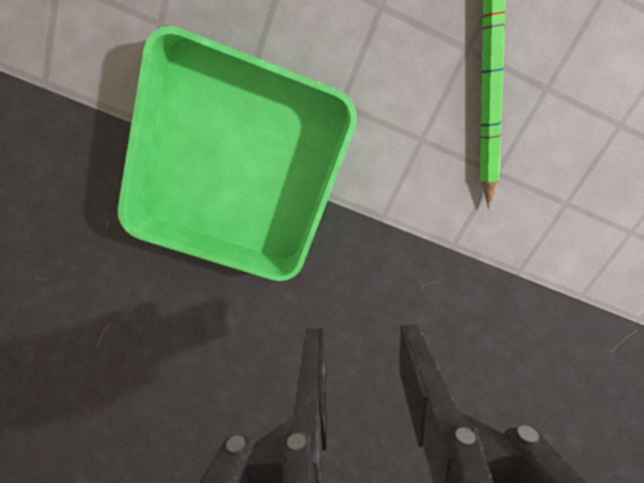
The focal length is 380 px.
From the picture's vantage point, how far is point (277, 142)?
7.38 inches

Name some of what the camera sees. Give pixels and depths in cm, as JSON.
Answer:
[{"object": "pencil", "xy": [491, 95], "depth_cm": 17.5}, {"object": "tray", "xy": [230, 155], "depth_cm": 19.0}]

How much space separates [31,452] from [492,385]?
0.327 meters

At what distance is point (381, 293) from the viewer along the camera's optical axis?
0.226m

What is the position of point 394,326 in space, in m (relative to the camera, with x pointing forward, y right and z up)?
(0.235, 0.045, -0.052)

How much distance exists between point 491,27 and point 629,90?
0.079 meters

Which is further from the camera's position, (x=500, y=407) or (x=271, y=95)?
(x=500, y=407)

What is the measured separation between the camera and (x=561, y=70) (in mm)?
179

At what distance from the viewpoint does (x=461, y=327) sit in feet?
0.775

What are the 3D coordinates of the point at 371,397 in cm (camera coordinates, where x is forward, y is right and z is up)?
(25.8, 3.4, -10.6)

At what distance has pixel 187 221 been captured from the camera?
0.203 meters

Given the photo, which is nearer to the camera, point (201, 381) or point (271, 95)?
point (271, 95)

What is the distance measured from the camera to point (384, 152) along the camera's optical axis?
0.633 feet

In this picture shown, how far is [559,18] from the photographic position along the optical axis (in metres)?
0.171

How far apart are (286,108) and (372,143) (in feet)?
0.150

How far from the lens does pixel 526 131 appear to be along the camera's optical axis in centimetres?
19.0

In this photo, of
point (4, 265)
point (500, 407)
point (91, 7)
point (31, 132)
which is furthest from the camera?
point (500, 407)

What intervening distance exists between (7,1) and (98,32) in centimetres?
3.8
